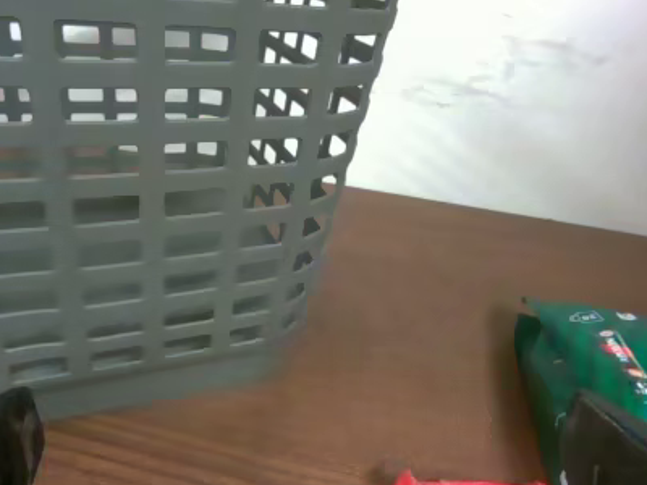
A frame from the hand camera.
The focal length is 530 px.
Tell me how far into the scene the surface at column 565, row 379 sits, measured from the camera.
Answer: 315 mm
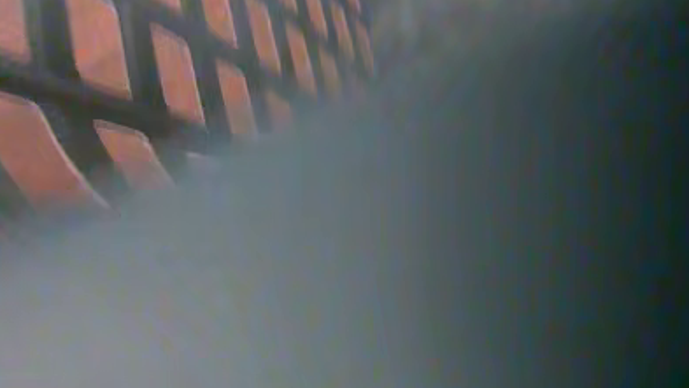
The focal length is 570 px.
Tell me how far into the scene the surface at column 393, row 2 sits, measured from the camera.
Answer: 300 mm
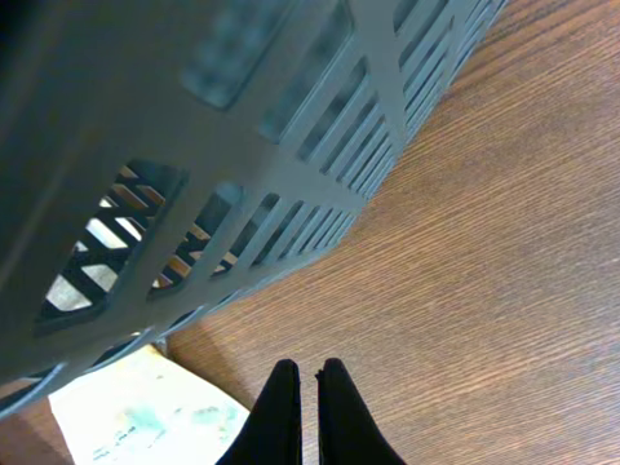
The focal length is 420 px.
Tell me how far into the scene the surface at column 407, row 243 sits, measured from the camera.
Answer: 272 mm
